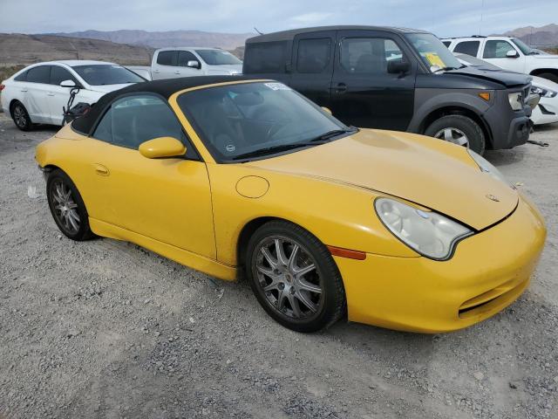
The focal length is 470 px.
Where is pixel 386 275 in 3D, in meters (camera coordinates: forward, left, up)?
(2.22, -0.51, -0.31)

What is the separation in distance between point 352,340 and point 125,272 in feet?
6.09

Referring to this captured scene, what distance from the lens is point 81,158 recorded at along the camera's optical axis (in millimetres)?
3672

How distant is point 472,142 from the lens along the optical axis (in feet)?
19.3

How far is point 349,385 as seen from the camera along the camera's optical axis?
2305mm

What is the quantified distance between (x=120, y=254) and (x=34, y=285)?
0.68 meters

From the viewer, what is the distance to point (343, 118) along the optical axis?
657cm

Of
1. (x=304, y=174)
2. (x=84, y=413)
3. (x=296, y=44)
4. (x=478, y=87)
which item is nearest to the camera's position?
(x=84, y=413)

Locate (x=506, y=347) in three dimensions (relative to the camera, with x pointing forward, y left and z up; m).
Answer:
(2.50, -1.21, -0.74)

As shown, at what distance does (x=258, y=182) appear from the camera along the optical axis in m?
2.64

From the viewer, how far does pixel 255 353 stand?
2.57 metres

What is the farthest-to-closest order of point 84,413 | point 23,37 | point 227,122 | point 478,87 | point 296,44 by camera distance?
1. point 23,37
2. point 296,44
3. point 478,87
4. point 227,122
5. point 84,413

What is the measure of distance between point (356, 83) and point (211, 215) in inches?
167

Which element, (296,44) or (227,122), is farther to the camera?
(296,44)

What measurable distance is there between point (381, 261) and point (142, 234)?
1866mm

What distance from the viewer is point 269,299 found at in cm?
278

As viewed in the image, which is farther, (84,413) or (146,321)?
(146,321)

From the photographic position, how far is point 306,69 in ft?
22.4

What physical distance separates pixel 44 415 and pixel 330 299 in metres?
1.47

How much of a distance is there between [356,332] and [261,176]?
1.04 meters

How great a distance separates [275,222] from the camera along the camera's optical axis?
2.55m

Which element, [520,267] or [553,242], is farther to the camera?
[553,242]

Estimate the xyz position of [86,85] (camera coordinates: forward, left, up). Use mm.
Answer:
(8867, 3630, 2329)
